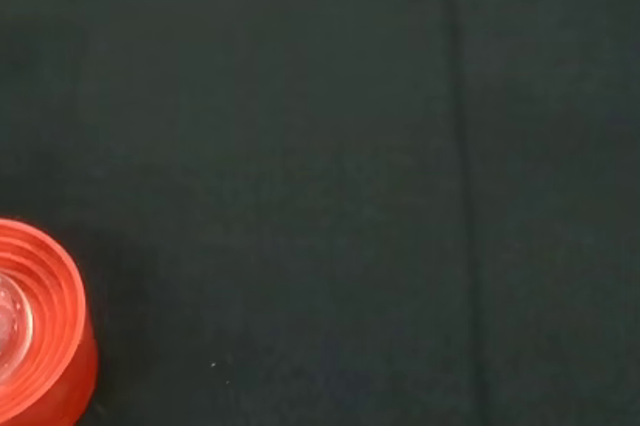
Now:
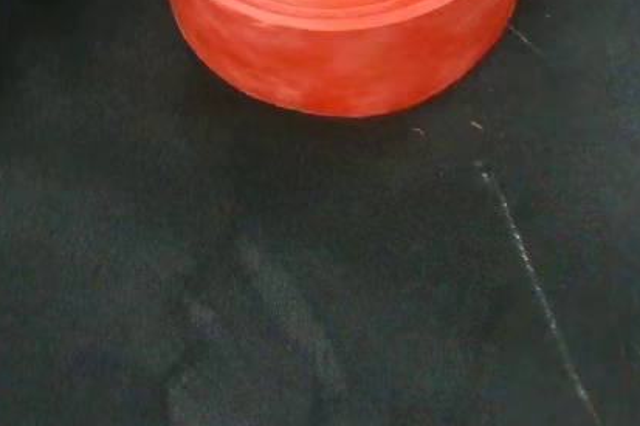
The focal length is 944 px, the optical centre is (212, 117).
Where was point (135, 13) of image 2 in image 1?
out of view
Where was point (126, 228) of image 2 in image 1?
out of view
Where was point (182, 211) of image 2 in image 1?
out of view
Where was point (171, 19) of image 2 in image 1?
out of view
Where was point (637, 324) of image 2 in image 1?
out of view
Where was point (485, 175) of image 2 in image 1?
out of view
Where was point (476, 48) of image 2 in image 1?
[67, 420]
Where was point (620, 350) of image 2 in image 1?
out of view
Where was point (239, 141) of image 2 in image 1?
out of view
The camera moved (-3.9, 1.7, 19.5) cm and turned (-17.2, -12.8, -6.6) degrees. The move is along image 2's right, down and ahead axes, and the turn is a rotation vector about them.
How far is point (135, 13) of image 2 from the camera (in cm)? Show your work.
Match in image 1: out of view, so can't triangulate
Depth by eye ≈ 25.4 cm
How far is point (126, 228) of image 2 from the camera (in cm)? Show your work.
Match in image 1: out of view, so can't triangulate
Depth by eye ≈ 23.2 cm
